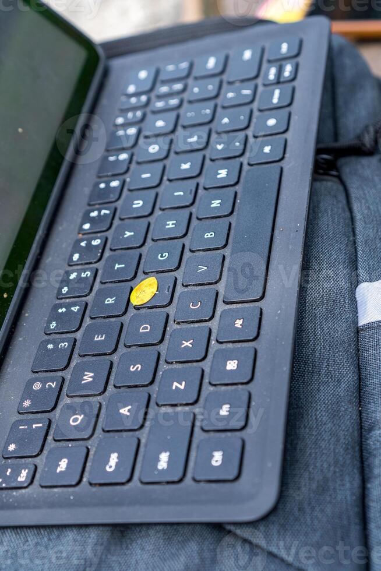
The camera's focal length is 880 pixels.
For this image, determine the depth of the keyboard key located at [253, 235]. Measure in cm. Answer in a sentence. The keyboard key located at [253, 235] lies at roughly 32 cm from the camera.
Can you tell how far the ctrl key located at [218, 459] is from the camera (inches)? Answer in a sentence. From the viewpoint of this photo, the ctrl key located at [218, 459] is 11 in away.
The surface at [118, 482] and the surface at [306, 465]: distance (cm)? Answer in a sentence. The actual distance between the surface at [118, 482] and the surface at [306, 465] is close to 6 cm.
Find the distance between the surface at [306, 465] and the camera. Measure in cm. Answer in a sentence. The surface at [306, 465] appears at a camera distance of 28 cm.
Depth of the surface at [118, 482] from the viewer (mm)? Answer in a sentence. From the lens, the surface at [118, 482] is about 276 mm away.
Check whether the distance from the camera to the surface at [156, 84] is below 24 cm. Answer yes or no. no
